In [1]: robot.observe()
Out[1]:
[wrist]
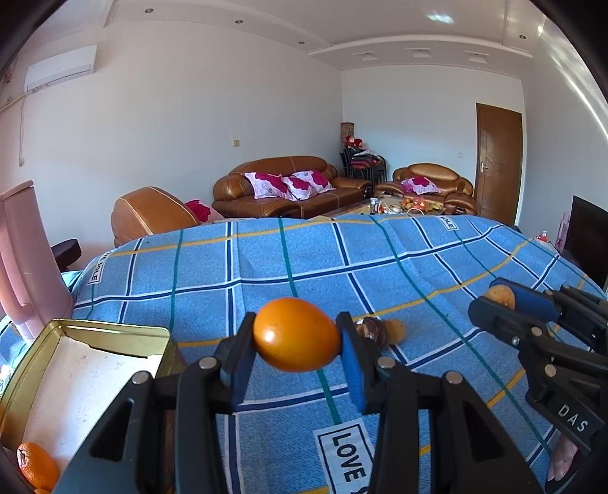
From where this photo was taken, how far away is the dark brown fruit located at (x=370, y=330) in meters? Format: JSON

{"result_m": 0.19}

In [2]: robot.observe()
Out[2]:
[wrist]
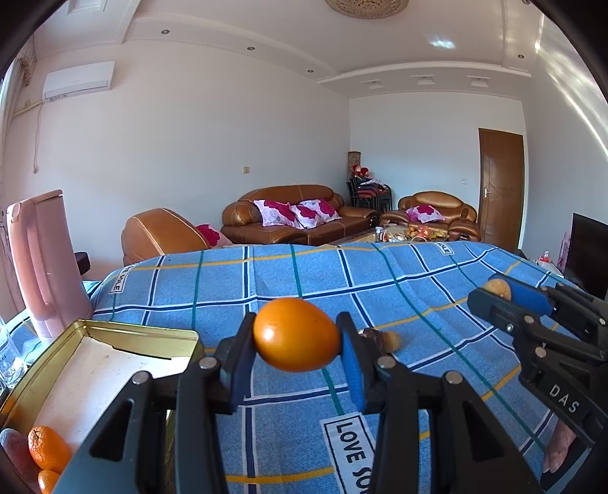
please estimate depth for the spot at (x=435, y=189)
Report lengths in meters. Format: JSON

{"result_m": 3.43}

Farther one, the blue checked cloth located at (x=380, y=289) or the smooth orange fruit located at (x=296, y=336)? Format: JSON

{"result": "blue checked cloth"}

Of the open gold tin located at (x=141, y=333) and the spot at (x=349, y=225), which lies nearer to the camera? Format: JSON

{"result": "open gold tin located at (x=141, y=333)"}

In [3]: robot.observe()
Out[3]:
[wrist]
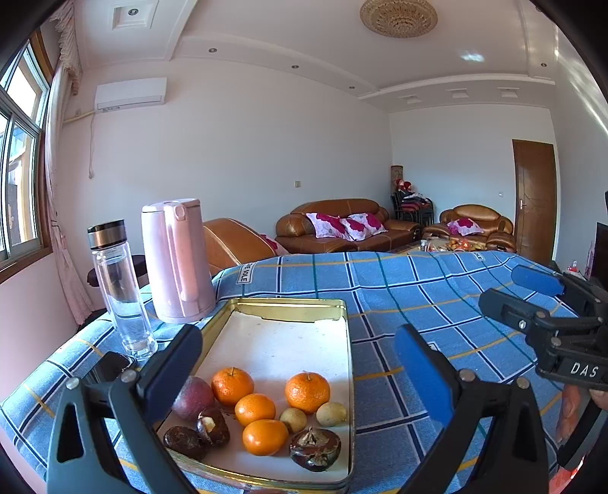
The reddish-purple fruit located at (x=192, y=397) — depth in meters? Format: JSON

{"result_m": 0.18}

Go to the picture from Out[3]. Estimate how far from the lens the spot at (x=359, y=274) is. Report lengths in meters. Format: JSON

{"result_m": 0.50}

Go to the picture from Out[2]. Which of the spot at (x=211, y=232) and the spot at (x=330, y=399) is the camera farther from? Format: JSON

{"result": "spot at (x=211, y=232)"}

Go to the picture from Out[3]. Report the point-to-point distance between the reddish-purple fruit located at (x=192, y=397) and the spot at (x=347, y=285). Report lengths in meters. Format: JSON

{"result_m": 0.38}

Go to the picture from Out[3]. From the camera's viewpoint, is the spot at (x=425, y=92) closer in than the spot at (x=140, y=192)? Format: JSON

{"result": false}

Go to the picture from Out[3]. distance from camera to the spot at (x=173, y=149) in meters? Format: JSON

{"result_m": 2.00}

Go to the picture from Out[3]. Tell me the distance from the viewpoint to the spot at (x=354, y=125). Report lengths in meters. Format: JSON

{"result_m": 3.49}

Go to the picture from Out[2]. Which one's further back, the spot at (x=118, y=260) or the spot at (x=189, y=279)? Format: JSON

{"result": "spot at (x=118, y=260)"}

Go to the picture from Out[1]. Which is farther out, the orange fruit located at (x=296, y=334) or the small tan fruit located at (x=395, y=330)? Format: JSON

{"result": "small tan fruit"}

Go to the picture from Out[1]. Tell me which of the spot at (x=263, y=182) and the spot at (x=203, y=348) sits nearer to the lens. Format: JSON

{"result": "spot at (x=203, y=348)"}

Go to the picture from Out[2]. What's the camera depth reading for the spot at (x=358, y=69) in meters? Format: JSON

{"result_m": 2.73}

